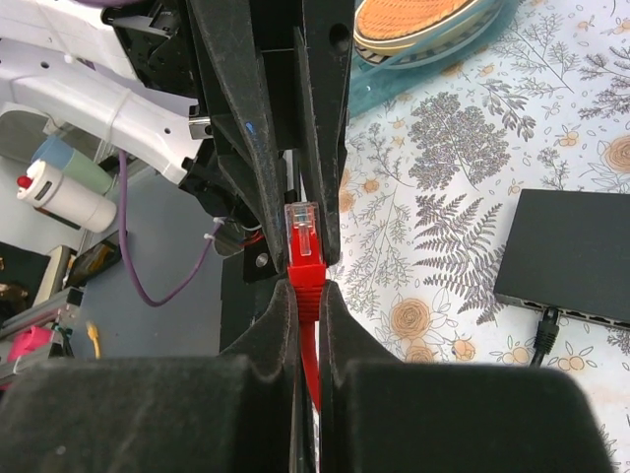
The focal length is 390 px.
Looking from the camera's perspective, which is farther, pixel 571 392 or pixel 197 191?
pixel 197 191

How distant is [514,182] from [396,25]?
27.4 centimetres

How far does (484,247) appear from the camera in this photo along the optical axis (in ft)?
1.17

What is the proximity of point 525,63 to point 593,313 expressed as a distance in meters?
0.30

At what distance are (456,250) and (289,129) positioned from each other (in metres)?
0.25

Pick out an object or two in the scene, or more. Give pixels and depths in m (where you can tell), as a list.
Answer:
- flat black switch (573,255): 0.291 m
- red plug (306,246): 0.133 m
- black cable (543,332)

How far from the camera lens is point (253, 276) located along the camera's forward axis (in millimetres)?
505

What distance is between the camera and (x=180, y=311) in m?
0.56

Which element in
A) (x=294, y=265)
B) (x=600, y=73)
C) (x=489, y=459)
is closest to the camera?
(x=489, y=459)

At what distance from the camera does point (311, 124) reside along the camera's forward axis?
0.14 meters

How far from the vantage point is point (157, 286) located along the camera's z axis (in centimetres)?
62.4

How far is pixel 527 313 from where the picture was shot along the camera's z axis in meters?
0.31

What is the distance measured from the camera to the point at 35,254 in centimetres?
176.0

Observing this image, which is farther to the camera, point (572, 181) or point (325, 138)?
point (572, 181)

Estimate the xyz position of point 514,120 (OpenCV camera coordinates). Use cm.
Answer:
(20.8, -12.6, 40.2)

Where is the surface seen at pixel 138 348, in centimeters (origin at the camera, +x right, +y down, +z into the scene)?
(-26.6, 16.1, 57.6)

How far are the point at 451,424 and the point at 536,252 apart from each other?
32.2 centimetres

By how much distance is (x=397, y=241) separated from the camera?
414 mm
